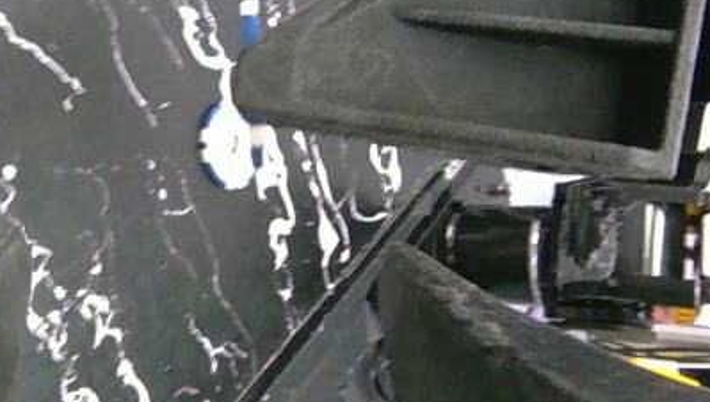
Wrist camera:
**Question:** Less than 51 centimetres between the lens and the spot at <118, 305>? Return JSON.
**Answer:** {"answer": true}

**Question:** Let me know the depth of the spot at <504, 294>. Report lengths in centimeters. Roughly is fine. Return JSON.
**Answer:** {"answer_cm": 49}

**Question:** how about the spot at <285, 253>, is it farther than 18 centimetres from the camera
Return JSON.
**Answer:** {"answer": true}

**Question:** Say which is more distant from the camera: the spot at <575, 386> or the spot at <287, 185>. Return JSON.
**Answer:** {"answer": "spot at <287, 185>"}

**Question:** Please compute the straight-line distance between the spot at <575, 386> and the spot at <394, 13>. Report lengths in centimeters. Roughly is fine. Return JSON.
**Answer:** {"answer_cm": 9}

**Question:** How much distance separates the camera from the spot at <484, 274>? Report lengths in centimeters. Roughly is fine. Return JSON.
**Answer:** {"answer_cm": 49}

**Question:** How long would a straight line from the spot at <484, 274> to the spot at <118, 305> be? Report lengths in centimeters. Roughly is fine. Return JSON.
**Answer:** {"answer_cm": 27}

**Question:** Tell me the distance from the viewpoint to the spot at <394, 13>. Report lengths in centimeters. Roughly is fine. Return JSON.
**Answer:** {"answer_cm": 16}

